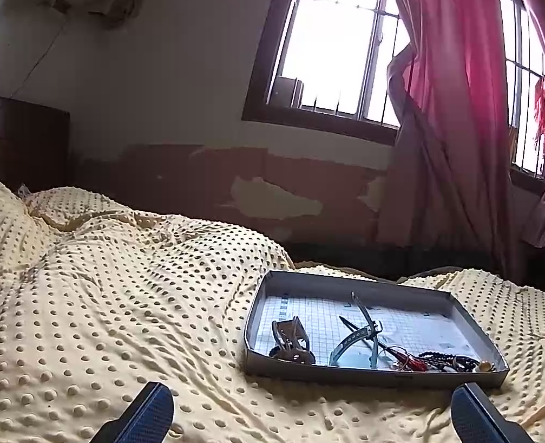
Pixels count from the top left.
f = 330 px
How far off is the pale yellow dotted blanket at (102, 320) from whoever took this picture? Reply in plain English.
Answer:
It's about 33.1 centimeters away.
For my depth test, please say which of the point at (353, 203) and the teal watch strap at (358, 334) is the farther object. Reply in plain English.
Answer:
The point at (353, 203), by depth.
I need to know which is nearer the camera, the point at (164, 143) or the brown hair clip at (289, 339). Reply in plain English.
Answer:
The brown hair clip at (289, 339) is nearer.
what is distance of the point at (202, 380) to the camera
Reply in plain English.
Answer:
Around 28.4 centimeters.
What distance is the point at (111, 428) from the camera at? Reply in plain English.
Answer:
About 7.3 centimeters.
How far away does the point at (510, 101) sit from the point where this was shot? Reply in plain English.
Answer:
The depth is 132.9 centimeters.
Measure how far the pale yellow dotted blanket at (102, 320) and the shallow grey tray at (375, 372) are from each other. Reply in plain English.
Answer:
Roughly 31.4 centimeters in a straight line.
